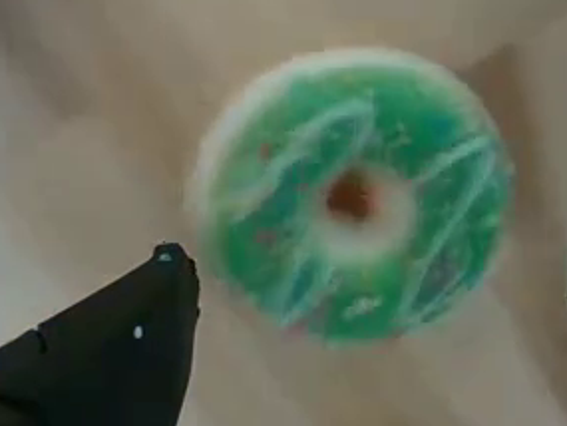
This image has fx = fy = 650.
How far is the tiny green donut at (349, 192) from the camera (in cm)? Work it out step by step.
Real size ~ 5.4 cm
Edge pixels: (237, 95), (472, 286)
Apparent size = sqrt((472 - 237)**2 + (286 - 95)**2) = 303 px
Depth = focal length * real size / apparent size = 650 * 5.4 / 303 = 11.6 cm
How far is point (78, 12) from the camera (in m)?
0.106
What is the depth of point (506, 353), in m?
0.136
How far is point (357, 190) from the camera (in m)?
0.110
